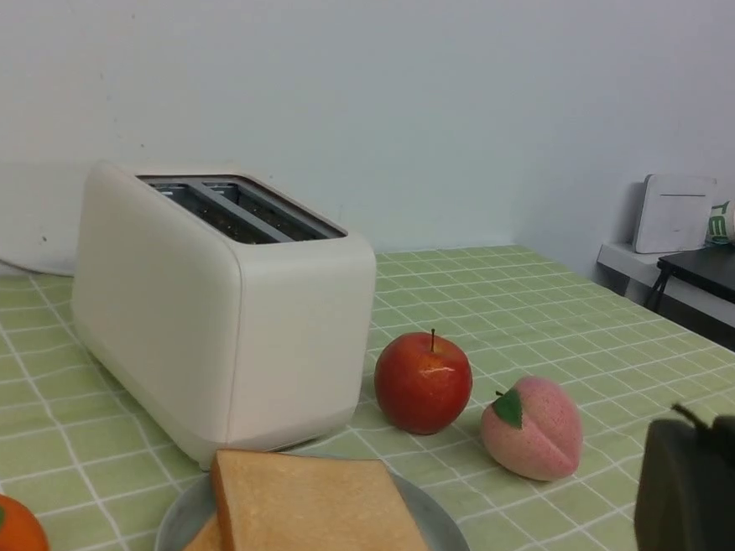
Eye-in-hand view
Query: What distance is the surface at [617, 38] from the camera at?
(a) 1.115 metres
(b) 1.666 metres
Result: a
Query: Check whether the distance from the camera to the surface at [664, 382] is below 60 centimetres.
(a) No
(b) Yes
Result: a
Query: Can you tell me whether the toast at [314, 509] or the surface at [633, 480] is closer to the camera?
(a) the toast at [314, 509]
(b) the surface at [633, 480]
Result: a
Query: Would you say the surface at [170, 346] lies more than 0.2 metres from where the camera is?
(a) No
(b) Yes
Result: b
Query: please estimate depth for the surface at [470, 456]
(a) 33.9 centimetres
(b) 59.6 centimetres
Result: b
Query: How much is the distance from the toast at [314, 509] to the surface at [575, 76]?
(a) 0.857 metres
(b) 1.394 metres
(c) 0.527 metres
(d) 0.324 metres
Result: a
